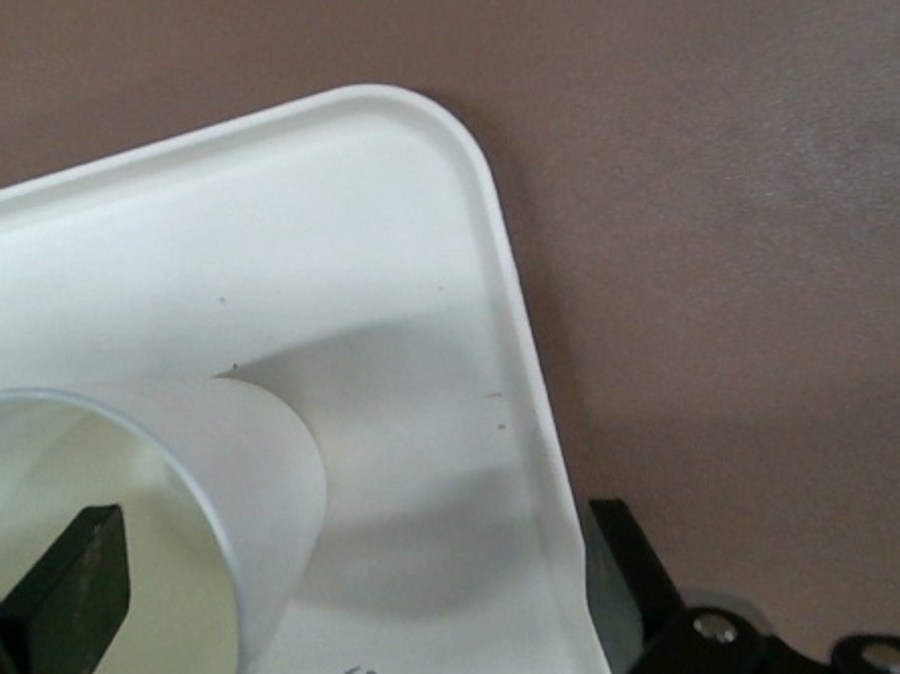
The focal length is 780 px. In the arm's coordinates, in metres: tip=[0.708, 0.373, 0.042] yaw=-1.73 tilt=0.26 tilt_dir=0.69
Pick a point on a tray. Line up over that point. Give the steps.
Tray: at (311, 248)
Spot straight below the gripper: (396, 468)
Offset right in the picture ≈ -0.022 m
Offset up in the picture ≈ 0.058 m
Picture right, in the arm's axes = (cos(yaw), sin(yaw)) = (cos(-1.73), sin(-1.73)) = (-0.159, -0.987)
Picture up, in the arm's axes = (-sin(yaw), cos(yaw)) = (0.987, -0.159)
Move = offset right * picture right + offset up * picture up = -0.022 * (-0.159, -0.987) + 0.058 * (0.987, -0.159) = (0.061, 0.012) m
Goal = tip + move = (0.708, 0.373) + (0.061, 0.012) = (0.769, 0.385) m
Distance to move = sqrt(0.061^2 + 0.012^2) = 0.062 m
Already lined up (within 0.02 m)? 0.062 >= 0.02, so no
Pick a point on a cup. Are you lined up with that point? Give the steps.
Cup: at (208, 465)
Spot straight below the gripper: (396, 468)
Offset right in the picture ≈ -0.020 m
Offset up in the picture ≈ 0.016 m
Picture right, in the arm's axes = (cos(yaw), sin(yaw)) = (cos(-1.73), sin(-1.73)) = (-0.159, -0.987)
Picture up, in the arm's axes = (-sin(yaw), cos(yaw)) = (0.987, -0.159)
Move = offset right * picture right + offset up * picture up = -0.020 * (-0.159, -0.987) + 0.016 * (0.987, -0.159) = (0.019, 0.017) m
Goal = tip + move = (0.708, 0.373) + (0.019, 0.017) = (0.727, 0.390) m
Distance to move = sqrt(0.019^2 + 0.017^2) = 0.025 m
Lined up (within 0.02 m)? 0.025 >= 0.02, so no
